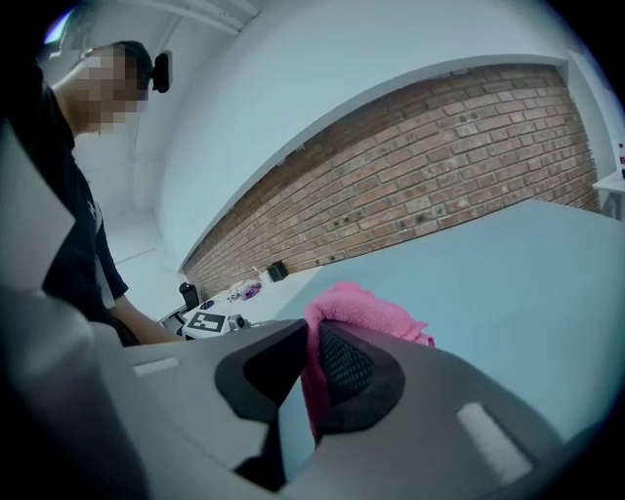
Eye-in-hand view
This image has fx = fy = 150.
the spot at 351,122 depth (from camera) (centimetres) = 55.5
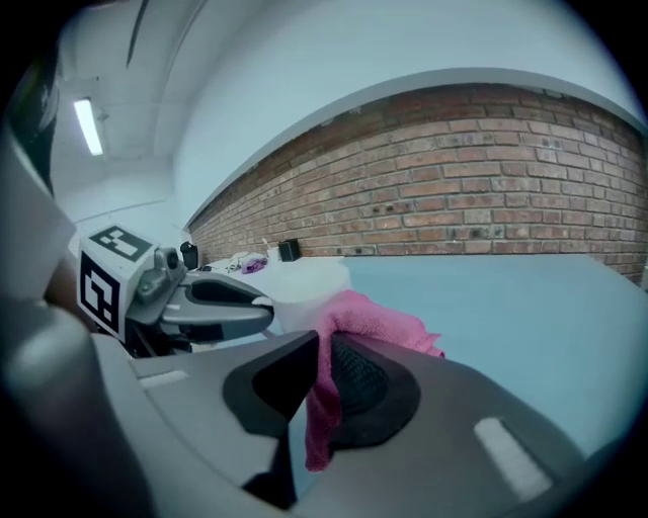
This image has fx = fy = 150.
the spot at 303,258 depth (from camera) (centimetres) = 88.1
